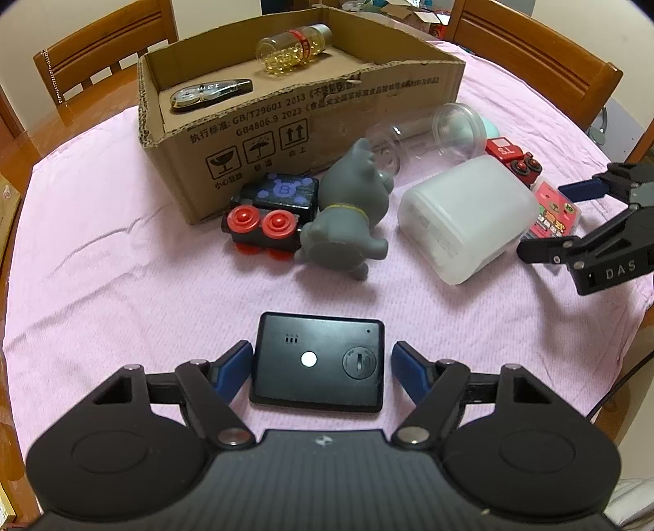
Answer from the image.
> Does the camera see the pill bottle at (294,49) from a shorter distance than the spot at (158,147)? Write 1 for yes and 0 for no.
0
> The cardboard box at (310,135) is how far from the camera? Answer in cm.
Maybe 18.6 cm.
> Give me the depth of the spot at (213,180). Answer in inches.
Approximately 6.8 in.
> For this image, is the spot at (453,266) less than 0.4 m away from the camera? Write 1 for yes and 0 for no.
1
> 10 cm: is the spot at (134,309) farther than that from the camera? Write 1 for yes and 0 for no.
1
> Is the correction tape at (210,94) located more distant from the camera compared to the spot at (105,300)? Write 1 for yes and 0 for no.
1
